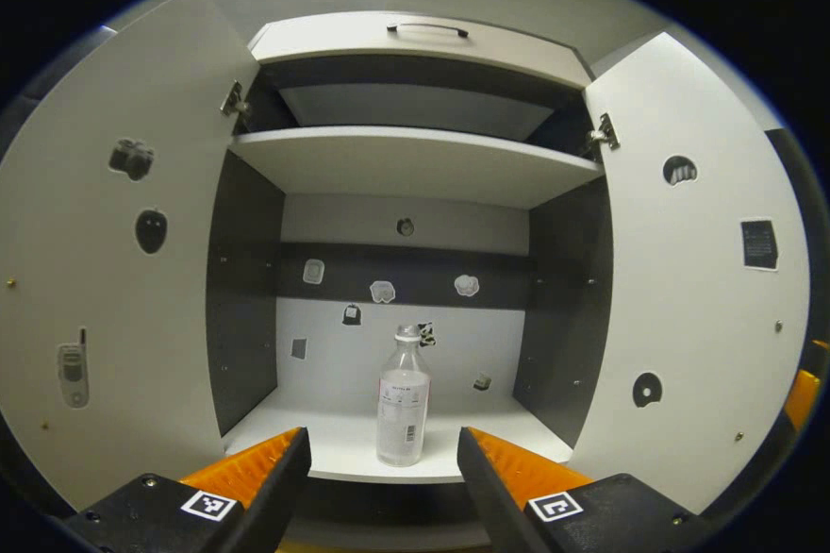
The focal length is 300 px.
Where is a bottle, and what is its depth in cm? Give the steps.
Pixel: (406, 377)
Edges: (379, 393), (428, 397)
Size in pixels = √((428 - 379)² + (397 - 393)²) = 49 px
Real size ≈ 5.3 cm
Distance from the camera = focal length · real size / size in pixels = 300 · 5.3 / 49 = 32.4 cm
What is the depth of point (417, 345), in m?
0.32
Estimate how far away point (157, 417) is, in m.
0.18
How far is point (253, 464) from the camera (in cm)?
10.1
